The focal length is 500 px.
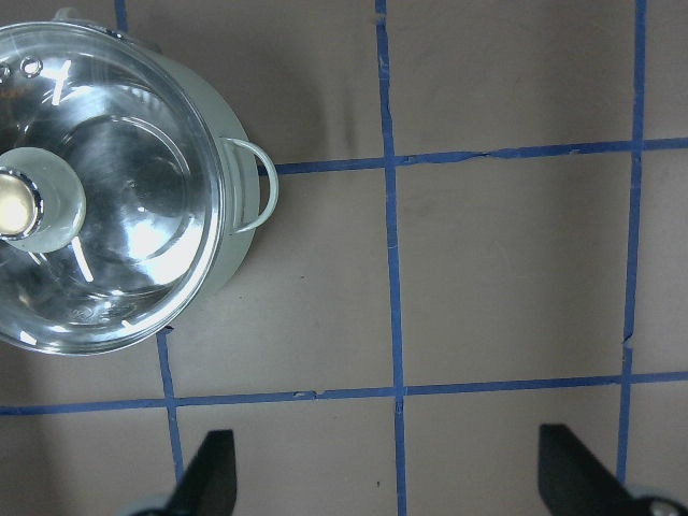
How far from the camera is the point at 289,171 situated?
48.8cm

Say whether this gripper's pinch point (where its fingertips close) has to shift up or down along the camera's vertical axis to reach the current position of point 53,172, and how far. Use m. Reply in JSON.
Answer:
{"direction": "up", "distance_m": 0.113}

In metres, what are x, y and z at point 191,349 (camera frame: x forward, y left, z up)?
(0.522, 0.167, -0.100)

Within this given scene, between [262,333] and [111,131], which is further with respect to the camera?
[262,333]

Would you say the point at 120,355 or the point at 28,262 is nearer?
the point at 28,262

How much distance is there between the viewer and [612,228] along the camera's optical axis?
0.492 m

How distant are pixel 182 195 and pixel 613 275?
0.423 meters

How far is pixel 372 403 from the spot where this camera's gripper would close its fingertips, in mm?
383

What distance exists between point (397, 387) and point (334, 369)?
6.9 cm

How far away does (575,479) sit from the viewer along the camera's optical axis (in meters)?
0.118

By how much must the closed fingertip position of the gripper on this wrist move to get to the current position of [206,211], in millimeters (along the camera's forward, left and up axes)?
(207, 117, 92)

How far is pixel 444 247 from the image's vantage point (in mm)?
498

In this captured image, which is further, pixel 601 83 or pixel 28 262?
pixel 601 83

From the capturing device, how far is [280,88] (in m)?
0.474

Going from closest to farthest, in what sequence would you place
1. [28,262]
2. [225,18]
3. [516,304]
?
[28,262] → [225,18] → [516,304]

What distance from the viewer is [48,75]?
37.7 centimetres

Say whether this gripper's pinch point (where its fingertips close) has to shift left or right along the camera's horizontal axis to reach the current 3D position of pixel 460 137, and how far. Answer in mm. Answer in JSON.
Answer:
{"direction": "right", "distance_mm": 95}

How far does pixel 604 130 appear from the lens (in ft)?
1.559

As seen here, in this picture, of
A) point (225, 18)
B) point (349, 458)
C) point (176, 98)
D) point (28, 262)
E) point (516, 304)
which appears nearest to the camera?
point (176, 98)

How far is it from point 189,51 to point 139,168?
12.9 centimetres

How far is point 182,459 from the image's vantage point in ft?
1.785

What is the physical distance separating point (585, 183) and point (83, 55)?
0.448 metres

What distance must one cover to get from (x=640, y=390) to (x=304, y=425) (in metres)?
0.357

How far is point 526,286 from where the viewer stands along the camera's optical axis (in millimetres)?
504

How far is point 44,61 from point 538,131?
422 mm

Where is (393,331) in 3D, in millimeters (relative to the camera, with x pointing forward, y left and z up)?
(515, -45, -80)

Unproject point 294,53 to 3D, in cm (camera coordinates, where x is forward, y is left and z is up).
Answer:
(46.8, 5.3, 19.0)
